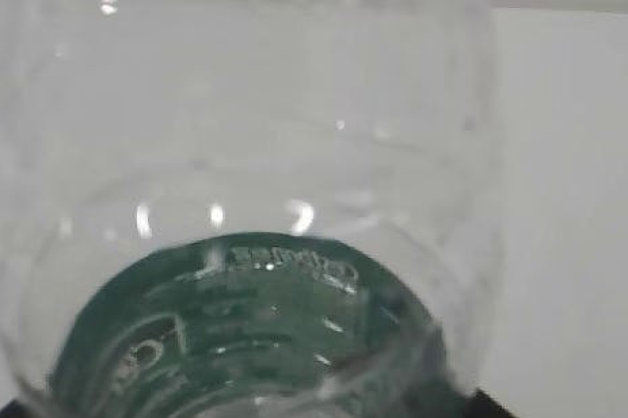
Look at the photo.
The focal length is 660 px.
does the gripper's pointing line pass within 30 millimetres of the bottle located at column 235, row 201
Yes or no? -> yes
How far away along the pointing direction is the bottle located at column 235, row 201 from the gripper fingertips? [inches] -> 5.8 inches
